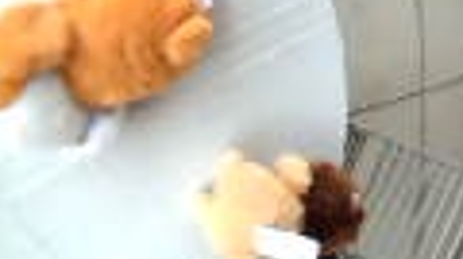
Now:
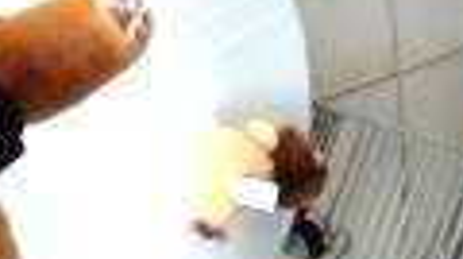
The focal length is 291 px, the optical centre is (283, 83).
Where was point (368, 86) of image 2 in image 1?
[393, 104]
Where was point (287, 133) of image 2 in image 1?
[322, 171]
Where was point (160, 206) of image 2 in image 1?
[166, 247]
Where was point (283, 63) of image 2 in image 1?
[321, 89]
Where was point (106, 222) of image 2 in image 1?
out of view
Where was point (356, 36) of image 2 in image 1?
[383, 51]
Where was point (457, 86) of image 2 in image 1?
out of view
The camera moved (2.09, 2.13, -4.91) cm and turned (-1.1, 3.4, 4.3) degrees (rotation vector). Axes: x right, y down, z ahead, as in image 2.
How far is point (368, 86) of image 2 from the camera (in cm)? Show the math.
Same point in image 1: (393, 104)
Lens distortion: small
With the camera's turn undone = (393, 104) rotated by (1.1, -3.4, -4.3) degrees = (375, 91)
Disparity in x = 375 − 368 = 7 px, too small to triangulate
Depth ≈ 160.8 cm
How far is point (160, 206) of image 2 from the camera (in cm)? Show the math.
Same point in image 1: (166, 247)
Lens distortion: too large to triangulate
Depth ≈ 26.8 cm
